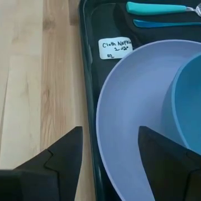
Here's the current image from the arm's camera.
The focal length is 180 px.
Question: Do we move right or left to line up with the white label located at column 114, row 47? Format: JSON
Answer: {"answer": "right"}

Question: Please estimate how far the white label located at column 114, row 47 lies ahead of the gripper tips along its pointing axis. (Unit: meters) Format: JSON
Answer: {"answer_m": 0.186}

